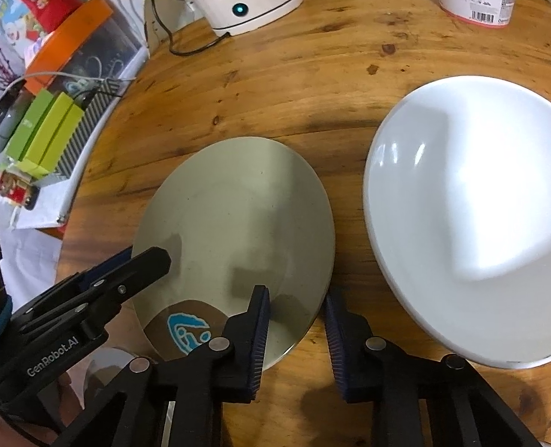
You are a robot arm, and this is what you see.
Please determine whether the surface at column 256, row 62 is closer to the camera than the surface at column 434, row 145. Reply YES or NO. NO.
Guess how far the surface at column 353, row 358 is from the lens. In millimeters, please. About 70 millimeters.
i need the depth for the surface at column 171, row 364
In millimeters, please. About 68 millimeters.
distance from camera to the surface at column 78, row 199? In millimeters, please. About 310 millimeters.
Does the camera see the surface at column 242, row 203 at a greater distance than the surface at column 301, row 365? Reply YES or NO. YES.
